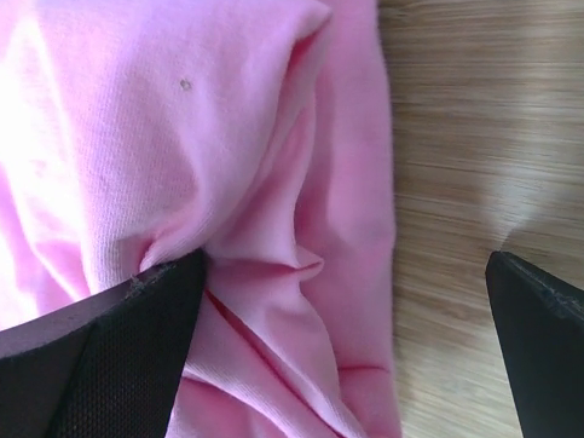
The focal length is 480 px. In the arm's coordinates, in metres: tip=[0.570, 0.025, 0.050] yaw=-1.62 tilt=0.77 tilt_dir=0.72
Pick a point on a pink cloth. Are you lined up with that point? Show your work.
Pink cloth: pixel (163, 114)
Where the gripper would land if lowered straight down: (349, 260)
Error right in the image ≈ -0.019 m
Error up in the image ≈ 0.050 m
Image right, in the arm's axes = (cos(yaw), sin(yaw)) = (cos(-1.62), sin(-1.62)) = (-0.049, -0.999)
Image up, in the arm's axes = (-sin(yaw), cos(yaw)) = (0.999, -0.049)
Move = error right · image right + error up · image up = -0.019 · (-0.049, -0.999) + 0.050 · (0.999, -0.049) = (0.051, 0.017) m
Goal = tip + move = (0.570, 0.025) + (0.051, 0.017) = (0.621, 0.042) m
Length of the move = √(0.051² + 0.017²) = 0.054 m
Lined up (within 0.02 m)? 0.054 ≥ 0.02, so no
